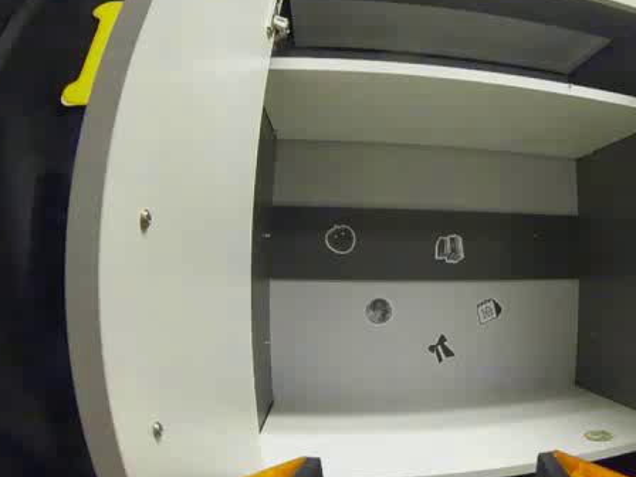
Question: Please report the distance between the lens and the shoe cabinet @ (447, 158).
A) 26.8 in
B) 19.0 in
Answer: A)

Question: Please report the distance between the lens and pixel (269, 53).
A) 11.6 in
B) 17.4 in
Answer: B)

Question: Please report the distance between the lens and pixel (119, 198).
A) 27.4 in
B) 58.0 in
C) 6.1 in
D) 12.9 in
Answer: C)

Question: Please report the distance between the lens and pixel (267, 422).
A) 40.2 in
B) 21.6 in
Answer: B)

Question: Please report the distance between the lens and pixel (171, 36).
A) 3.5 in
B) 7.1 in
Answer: B)

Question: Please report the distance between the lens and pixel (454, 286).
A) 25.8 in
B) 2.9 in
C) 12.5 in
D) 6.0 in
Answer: A)

